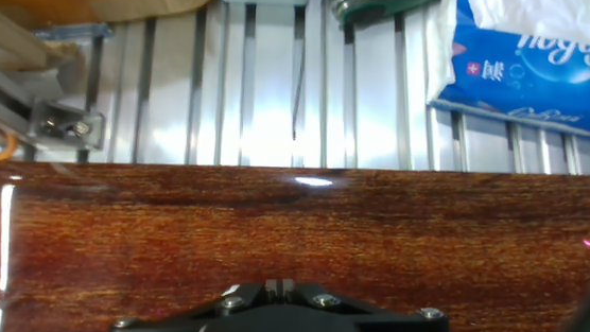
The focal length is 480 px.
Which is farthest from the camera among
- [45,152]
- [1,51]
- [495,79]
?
[45,152]

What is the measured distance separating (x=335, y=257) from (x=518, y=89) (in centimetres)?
16.8

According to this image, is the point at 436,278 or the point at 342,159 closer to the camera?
the point at 436,278

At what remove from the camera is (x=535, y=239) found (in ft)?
1.116

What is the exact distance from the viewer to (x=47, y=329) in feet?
1.059

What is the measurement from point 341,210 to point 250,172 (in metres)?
0.071

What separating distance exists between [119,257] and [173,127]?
0.101 m

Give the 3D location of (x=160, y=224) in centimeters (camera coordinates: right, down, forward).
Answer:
(-9.5, 4.1, 34.1)

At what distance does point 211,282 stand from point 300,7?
226 mm

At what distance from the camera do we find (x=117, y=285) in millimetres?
330

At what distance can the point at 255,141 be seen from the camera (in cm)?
36.0

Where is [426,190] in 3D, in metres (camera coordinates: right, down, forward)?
(0.094, 0.018, 0.348)

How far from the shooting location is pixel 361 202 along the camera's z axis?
345mm

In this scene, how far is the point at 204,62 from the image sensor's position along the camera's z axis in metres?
0.375

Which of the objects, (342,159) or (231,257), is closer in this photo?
(231,257)

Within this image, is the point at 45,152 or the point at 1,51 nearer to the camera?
the point at 1,51

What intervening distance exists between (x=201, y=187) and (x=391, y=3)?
201 millimetres

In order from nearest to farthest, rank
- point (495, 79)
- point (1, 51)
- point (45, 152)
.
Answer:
point (1, 51) → point (495, 79) → point (45, 152)

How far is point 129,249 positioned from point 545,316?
0.287 meters

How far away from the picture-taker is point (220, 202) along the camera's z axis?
1.130ft

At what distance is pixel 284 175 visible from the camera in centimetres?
35.0

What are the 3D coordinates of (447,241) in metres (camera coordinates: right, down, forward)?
(0.106, 0.053, 0.339)

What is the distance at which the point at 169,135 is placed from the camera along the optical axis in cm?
36.0
